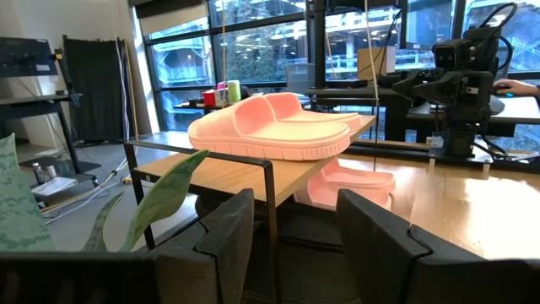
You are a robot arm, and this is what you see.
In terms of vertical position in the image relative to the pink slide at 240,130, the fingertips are further down.
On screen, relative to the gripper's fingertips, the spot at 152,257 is lower.
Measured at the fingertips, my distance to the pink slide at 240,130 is 258mm.
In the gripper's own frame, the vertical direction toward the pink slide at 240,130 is down.
